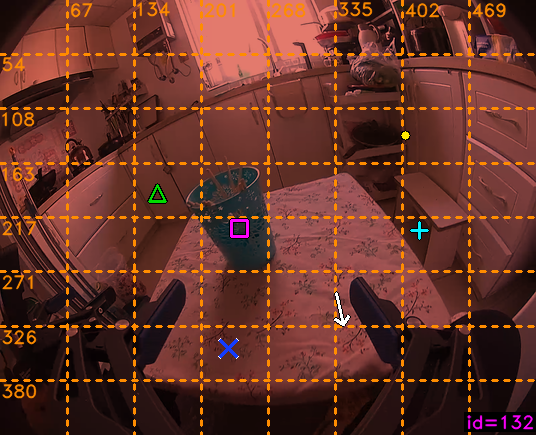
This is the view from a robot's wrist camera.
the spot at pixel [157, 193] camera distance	142 cm
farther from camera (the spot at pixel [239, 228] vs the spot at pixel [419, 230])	The spot at pixel [419, 230]
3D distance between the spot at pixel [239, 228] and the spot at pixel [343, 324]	20 cm
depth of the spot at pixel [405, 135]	80 cm
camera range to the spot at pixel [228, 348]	25 cm
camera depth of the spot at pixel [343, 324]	24 cm
